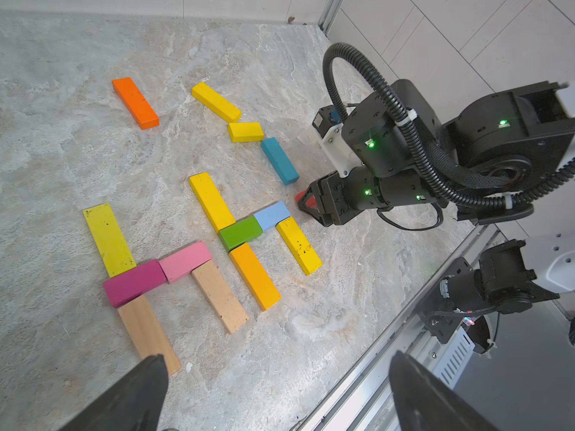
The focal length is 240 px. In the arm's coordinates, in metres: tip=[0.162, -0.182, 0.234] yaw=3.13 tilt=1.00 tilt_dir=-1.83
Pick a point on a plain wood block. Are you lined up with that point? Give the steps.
Plain wood block: pixel (148, 333)
Where the gripper would land if lowered vertically: (210, 362)
Offset right in the image ≈ -0.071 m
Offset up in the image ≈ 0.027 m
Image right, in the arm's axes = (cos(yaw), sin(yaw)) = (cos(3.13), sin(3.13)) = (-1.000, 0.012)
Image up, in the arm's axes = (-sin(yaw), cos(yaw)) = (-0.012, -1.000)
Move = offset right × image right + offset up × image up = -0.071 × (-1.000, 0.012) + 0.027 × (-0.012, -1.000) = (0.071, -0.028) m
Target = tip + move = (0.162, -0.182) + (0.071, -0.028) = (0.233, -0.210) m
Distance to move = √(0.071² + (-0.028)²) = 0.076 m
Lined up (within 0.02 m)? 0.076 ≥ 0.02, so no
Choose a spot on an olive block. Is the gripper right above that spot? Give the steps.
Olive block: pixel (109, 239)
Where the gripper would land if lowered vertically: (210, 362)
Offset right in the image ≈ -0.135 m
Offset up in the image ≈ 0.122 m
Image right, in the arm's axes = (cos(yaw), sin(yaw)) = (cos(3.13), sin(3.13)) = (-1.000, 0.012)
Image up, in the arm's axes = (-sin(yaw), cos(yaw)) = (-0.012, -1.000)
Move = offset right × image right + offset up × image up = -0.135 × (-1.000, 0.012) + 0.122 × (-0.012, -1.000) = (0.134, -0.124) m
Target = tip + move = (0.162, -0.182) + (0.134, -0.124) = (0.296, -0.306) m
Distance to move = √(0.134² + (-0.124)²) = 0.183 m
Lined up (within 0.02 m)? 0.183 ≥ 0.02, so no
